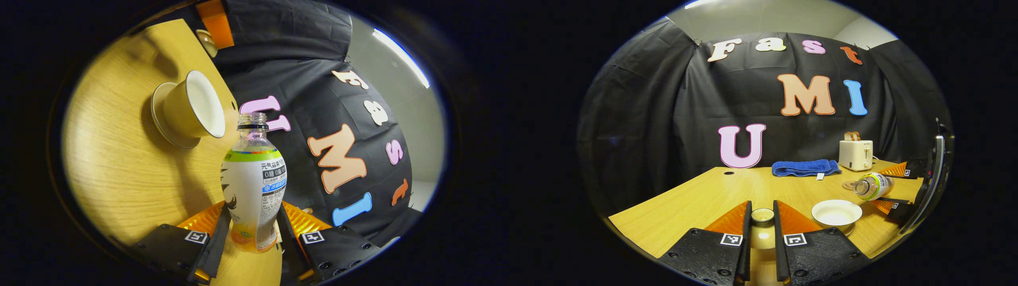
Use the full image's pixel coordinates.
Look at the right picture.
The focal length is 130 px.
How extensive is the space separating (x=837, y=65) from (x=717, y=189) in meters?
1.185

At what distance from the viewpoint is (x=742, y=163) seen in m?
0.745

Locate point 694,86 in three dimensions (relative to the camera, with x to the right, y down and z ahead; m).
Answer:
(-0.475, -0.463, 0.705)

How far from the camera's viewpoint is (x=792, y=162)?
2.190 feet

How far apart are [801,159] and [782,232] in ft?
2.254

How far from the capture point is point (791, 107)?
2.352 ft

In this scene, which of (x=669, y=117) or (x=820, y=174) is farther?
(x=669, y=117)

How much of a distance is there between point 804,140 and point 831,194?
1.551ft

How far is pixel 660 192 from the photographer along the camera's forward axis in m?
0.508

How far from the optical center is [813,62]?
0.699 m

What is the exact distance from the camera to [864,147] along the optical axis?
1.470 feet

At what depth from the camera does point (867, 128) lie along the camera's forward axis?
2.156 ft

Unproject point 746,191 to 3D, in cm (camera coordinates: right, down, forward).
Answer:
(-5.4, 16.8, 38.3)

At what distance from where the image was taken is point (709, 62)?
2.437 feet

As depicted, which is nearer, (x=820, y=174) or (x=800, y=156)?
(x=820, y=174)

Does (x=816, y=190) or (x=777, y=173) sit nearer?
(x=816, y=190)

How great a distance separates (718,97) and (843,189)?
0.871 meters
